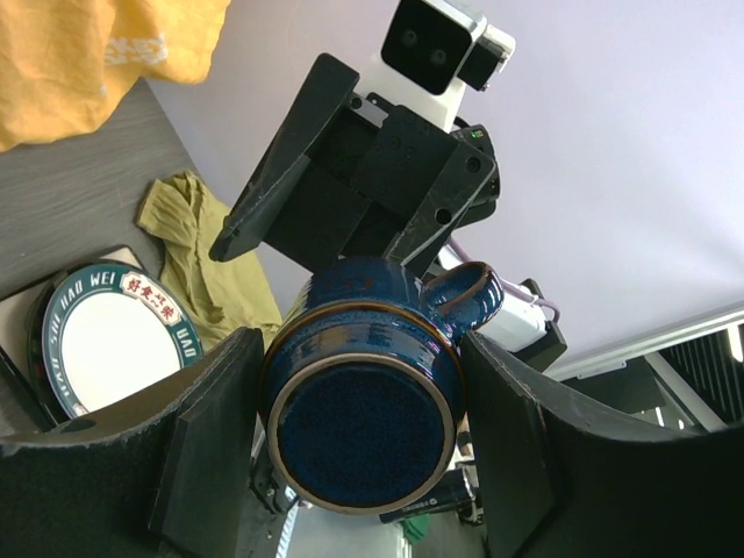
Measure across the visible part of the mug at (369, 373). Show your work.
Real span ≈ 5.6 cm
Edge pixels: (273, 342), (464, 405)
Span in the image = √((464 - 273)² + (405 - 342)²) = 201 px
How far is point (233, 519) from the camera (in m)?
0.11
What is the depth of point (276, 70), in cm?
76.8
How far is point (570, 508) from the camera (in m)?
0.07
